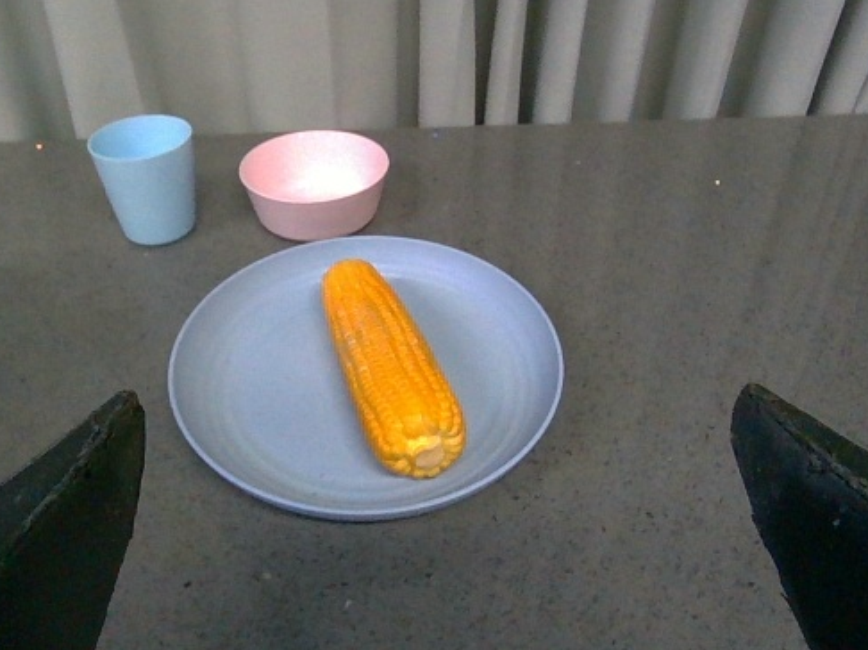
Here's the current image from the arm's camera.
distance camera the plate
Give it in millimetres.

About 411 millimeters.

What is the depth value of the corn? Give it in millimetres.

About 350 millimeters.

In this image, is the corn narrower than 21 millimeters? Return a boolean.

False

